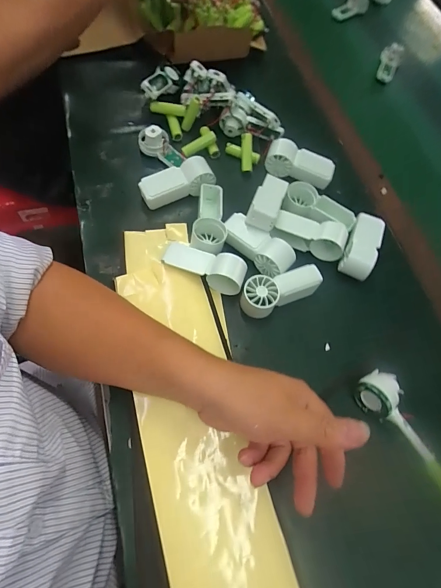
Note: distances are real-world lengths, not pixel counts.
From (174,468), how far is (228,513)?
0.06 m

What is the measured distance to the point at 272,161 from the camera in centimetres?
45.3

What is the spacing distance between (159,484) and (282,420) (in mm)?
147

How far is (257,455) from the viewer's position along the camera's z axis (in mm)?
269

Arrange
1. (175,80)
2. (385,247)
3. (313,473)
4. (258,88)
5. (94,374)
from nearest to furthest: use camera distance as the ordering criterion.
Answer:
(313,473), (94,374), (385,247), (175,80), (258,88)

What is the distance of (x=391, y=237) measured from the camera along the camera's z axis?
41.0 centimetres

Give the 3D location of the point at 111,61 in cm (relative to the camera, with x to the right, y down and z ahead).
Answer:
(-17.3, -36.9, 52.5)

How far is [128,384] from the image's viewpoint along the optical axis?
0.30m

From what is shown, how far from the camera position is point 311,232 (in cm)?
40.0

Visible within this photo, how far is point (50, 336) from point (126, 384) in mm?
80

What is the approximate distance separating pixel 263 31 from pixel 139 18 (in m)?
0.21

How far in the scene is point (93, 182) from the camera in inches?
17.20

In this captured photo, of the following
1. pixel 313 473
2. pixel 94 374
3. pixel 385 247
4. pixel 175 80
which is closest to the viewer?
pixel 313 473

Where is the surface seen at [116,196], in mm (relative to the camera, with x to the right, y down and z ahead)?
(-135, -128, 432)

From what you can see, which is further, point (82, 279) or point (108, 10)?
point (108, 10)

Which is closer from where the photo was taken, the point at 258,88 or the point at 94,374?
the point at 94,374

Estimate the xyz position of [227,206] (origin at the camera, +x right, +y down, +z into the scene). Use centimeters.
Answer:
(0.9, -12.2, 45.8)

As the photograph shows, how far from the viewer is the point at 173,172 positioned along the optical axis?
417 millimetres

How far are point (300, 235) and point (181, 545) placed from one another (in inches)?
13.18

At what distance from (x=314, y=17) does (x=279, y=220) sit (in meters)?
0.58

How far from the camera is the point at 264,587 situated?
274 millimetres

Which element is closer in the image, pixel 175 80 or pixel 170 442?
pixel 170 442

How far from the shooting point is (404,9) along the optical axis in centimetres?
72.4
